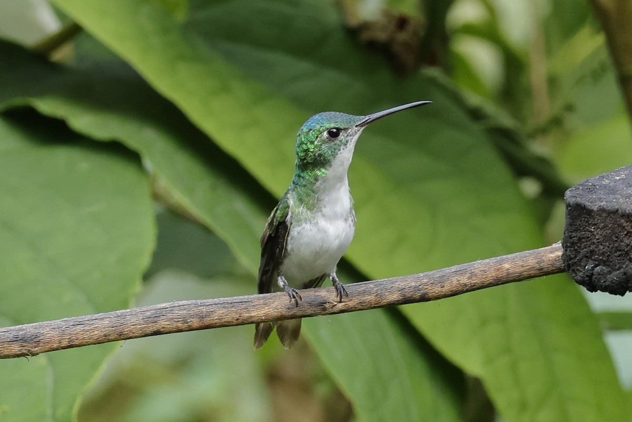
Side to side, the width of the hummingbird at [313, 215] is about 22 mm.
